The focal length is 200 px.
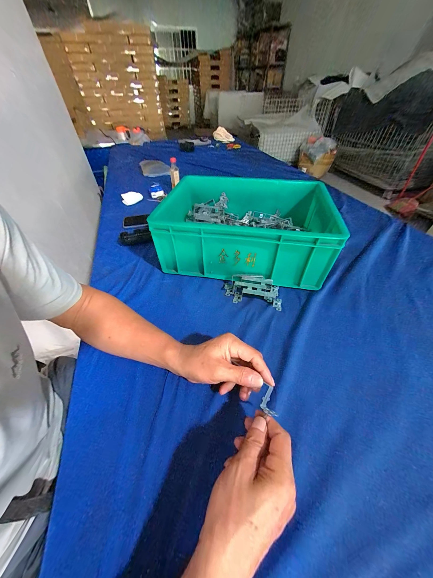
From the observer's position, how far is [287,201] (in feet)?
1.990

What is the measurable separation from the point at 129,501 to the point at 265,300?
0.385 m

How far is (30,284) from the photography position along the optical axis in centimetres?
25.2

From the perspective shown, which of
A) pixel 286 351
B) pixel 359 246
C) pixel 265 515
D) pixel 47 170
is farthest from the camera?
pixel 47 170

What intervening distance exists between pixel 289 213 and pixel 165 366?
56.7 cm

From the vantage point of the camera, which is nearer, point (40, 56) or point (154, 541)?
point (154, 541)

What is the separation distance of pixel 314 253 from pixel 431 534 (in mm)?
388

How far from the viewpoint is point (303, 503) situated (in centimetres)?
23.8

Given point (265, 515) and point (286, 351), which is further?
point (286, 351)

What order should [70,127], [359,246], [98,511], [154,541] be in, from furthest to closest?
[70,127] > [359,246] > [98,511] > [154,541]

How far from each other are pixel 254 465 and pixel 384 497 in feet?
0.580

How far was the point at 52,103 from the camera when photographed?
1.017 metres

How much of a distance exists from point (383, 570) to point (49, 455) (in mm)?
447

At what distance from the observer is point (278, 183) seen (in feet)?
1.881

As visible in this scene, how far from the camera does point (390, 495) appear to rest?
240 millimetres

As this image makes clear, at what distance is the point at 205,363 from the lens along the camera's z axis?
0.914 ft

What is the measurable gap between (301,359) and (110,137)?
204.8 cm

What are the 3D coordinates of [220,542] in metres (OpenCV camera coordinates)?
(0.003, 0.204, 0.163)

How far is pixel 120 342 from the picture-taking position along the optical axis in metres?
0.336

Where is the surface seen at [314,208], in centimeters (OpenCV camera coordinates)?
(27.1, -22.4, 56.0)

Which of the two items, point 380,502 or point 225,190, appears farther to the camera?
point 225,190

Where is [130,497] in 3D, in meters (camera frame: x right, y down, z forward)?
(-0.112, 0.272, 0.264)

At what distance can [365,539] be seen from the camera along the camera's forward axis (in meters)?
0.214
